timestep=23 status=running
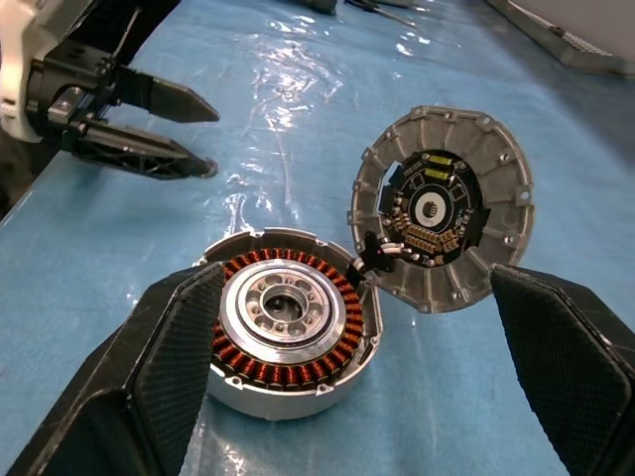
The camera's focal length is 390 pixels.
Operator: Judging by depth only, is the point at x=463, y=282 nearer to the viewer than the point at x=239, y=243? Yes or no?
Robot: yes
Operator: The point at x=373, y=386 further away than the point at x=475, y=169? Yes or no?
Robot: yes
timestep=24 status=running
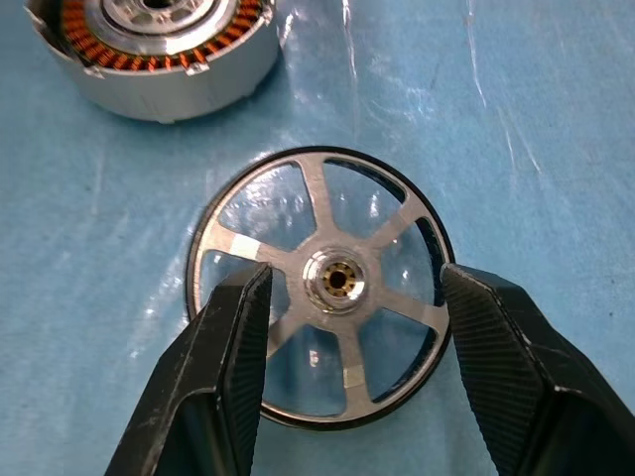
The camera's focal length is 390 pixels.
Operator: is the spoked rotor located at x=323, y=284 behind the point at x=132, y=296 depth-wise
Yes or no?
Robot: no
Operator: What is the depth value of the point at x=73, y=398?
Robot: 12.7 cm
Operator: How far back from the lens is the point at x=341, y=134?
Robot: 16.6 cm
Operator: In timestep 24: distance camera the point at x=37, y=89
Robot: 17.0 cm
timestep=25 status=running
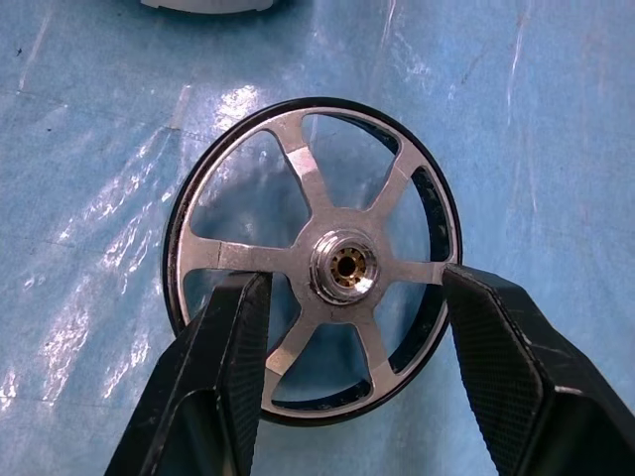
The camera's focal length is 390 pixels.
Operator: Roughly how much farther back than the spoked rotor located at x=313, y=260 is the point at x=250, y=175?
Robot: 3.3 cm
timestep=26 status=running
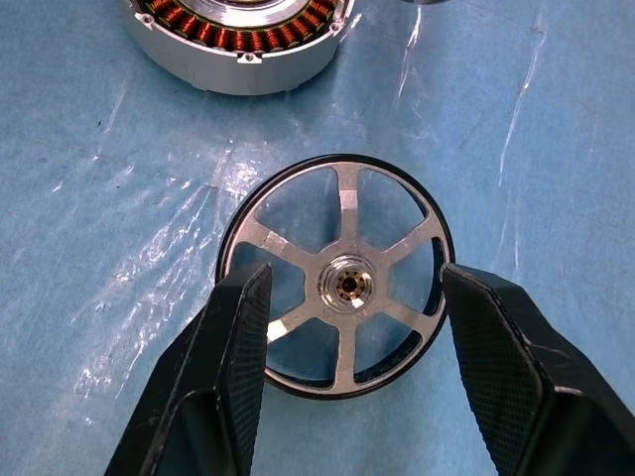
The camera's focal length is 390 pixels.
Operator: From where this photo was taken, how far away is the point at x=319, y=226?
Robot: 15.5 cm
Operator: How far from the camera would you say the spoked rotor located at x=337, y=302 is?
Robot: 12.8 cm
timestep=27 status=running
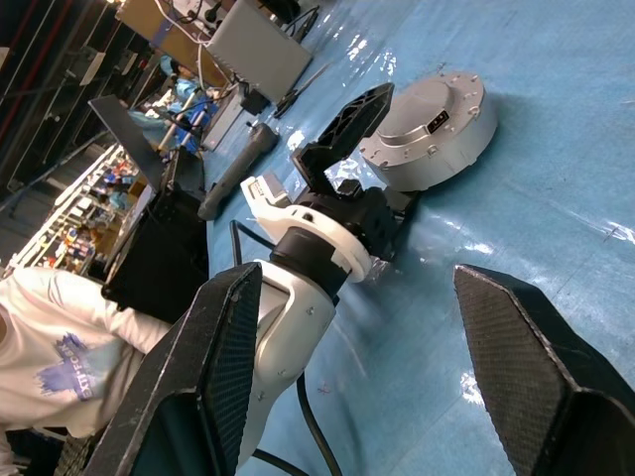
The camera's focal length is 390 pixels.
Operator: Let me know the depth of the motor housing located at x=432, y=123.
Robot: 25.0 cm
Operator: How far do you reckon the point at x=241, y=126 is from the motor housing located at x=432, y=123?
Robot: 78.4 cm
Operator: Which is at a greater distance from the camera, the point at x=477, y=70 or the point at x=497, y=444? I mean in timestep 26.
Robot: the point at x=477, y=70
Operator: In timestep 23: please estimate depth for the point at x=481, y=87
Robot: 54.0 cm
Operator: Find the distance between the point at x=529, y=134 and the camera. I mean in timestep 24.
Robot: 17.1 cm
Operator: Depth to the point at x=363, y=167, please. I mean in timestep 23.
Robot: 20.5 cm
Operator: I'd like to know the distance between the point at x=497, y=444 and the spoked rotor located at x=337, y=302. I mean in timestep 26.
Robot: 6.4 cm
